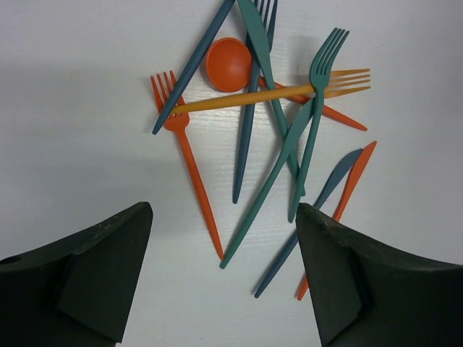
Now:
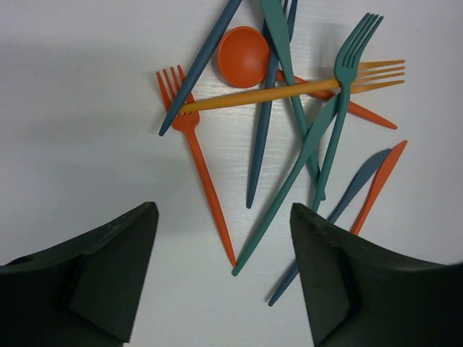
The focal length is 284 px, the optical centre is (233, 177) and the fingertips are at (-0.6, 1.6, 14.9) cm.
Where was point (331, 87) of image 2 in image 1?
[307, 92]
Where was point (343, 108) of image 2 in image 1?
[318, 111]
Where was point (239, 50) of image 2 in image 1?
[225, 59]
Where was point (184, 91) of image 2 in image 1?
[176, 94]
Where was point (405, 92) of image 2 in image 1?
[372, 97]
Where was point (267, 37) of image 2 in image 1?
[249, 47]
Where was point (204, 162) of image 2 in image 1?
[193, 160]
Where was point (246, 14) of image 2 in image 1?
[231, 27]
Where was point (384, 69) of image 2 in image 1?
[353, 77]
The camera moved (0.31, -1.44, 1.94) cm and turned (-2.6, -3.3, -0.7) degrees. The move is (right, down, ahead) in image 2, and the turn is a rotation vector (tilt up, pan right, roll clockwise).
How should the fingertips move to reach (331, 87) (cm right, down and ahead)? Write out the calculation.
Same point in image 1: (307, 92)
Lens distortion: small
With the camera's turn undone = (307, 92) rotated by (2.6, 3.3, 0.7) degrees = (327, 77)
Shift in y = 77 - 87 = -10 px
Pixels from centre = 77 - 177 = -100 px
Depth = (focal length * move down - pixels from centre * move ahead) / shift = (284 * (-1.44) - (-100) * 1.94) / (-10) = (-408.96 - (-194)) / (-10) = -214.96 / (-10) = 21.5 cm
Right of the camera = (x - centre x) * depth / focal length = (331 - 233) * 21.5 / 284 = 7.4 cm
Down from the camera = (y - centre y) * depth / focal length = (87 - 177) * 21.5 / 284 = -6.8 cm
Offset = (right, down, depth) - fingertips = (7.4, -6.8, 21.5) - (-0.6, 1.6, 14.9) = (8.0, -8.4, 6.6) cm
Would the fingertips close on that exact spot? no
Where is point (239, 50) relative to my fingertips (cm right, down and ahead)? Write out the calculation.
Same point in image 1: (225, 59)
Lens distortion: small
With the camera's turn undone = (225, 59) rotated by (2.6, 3.3, 0.7) degrees = (243, 44)
Shift in y = 44 - 50 = -6 px, too small to triangulate
Depth by eye ≈ 19.5 cm
Right of the camera = (x - centre x) * depth / focal length = (239 - 233) * 19.5 / 284 = 0.4 cm
Down from the camera = (y - centre y) * depth / focal length = (50 - 177) * 19.5 / 284 = -8.7 cm
Offset = (right, down, depth) - fingertips = (0.4, -8.7, 19.5) - (-0.6, 1.6, 14.9) = (1.0, -10.3, 4.6) cm
Would the fingertips close on that exact spot? no
